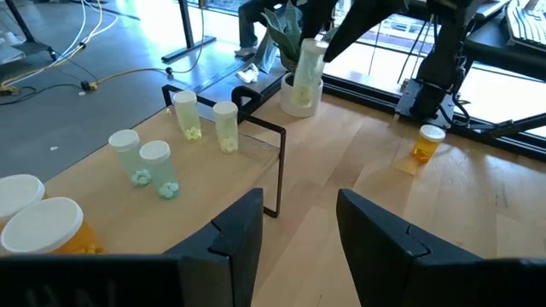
### Someone directly in front of the camera, looking back at it, wants to face the white-capped medicine bottle seen at (124, 141). Should they turn right or left?
[A] left
[B] right
[B]

### If a spotlight crossed the photo starting at the right edge, would it light the white-capped medicine bottle seen at (124, 141) before or after lighting the centre?
[A] after
[B] before
[A]

